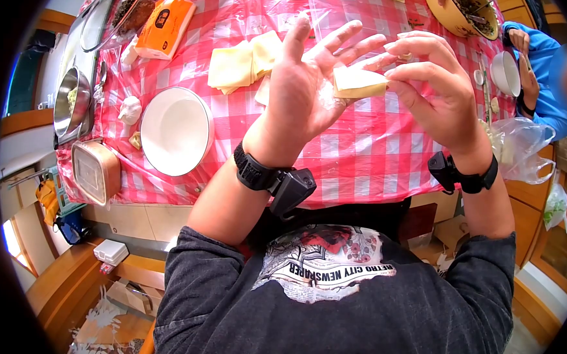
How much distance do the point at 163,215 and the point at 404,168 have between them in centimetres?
137.5

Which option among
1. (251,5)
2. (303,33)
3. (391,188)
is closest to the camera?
(303,33)

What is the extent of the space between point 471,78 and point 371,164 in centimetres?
35.6

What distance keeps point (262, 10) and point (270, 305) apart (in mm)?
436

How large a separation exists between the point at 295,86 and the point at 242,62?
149mm

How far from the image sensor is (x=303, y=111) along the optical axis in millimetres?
190

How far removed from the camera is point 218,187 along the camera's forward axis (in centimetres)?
26.0

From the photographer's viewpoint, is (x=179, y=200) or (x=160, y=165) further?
(x=179, y=200)

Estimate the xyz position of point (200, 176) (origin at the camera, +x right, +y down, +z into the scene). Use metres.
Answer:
(-0.148, 0.001, 0.333)

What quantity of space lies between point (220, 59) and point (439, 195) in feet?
4.849

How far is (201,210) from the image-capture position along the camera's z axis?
277 mm

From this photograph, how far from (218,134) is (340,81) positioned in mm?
211

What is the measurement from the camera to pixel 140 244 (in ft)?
4.198

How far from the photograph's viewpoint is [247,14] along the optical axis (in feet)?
0.825

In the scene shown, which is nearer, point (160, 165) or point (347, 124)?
point (160, 165)

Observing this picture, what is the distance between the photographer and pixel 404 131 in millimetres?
303

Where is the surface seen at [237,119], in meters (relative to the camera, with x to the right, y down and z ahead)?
(-0.076, -0.092, 0.306)

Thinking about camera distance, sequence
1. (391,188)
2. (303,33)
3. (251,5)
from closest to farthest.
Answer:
(303,33) → (251,5) → (391,188)

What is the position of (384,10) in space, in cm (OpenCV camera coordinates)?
(18.3, -31.8, 23.9)

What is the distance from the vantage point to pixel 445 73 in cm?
11.1

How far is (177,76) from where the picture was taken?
0.280 meters

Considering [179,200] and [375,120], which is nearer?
[375,120]

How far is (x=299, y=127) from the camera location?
20.3 centimetres
